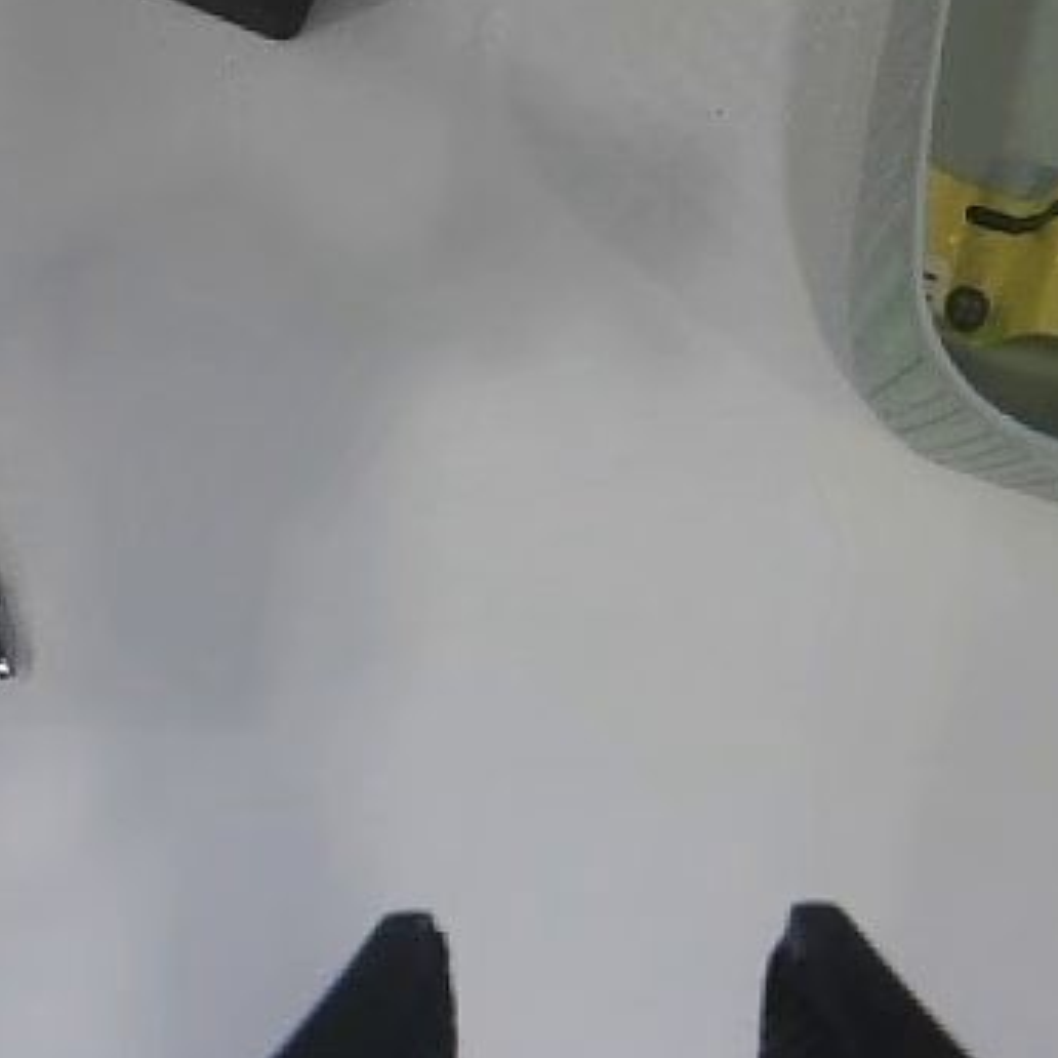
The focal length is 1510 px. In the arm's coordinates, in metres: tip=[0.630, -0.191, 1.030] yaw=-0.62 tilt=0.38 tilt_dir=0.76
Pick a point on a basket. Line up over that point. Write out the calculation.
Basket: pixel (856, 266)
Where the gripper would land: (503, 694)
Error right in the image ≈ 0.079 m
Error up in the image ≈ 0.098 m
Image right, in the arm's axes = (cos(yaw), sin(yaw)) = (cos(-0.62), sin(-0.62)) = (0.814, -0.581)
Image up, in the arm's axes = (-sin(yaw), cos(yaw)) = (0.581, 0.814)
Move = error right × image right + error up × image up = 0.079 × (0.814, -0.581) + 0.098 × (0.581, 0.814) = (0.121, 0.034) m
Target = tip + move = (0.630, -0.191) + (0.121, 0.034) = (0.751, -0.157) m
Length of the move = √(0.121² + 0.034²) = 0.126 m
Lined up to begin with (within 0.02 m)? 0.126 ≥ 0.02, so no
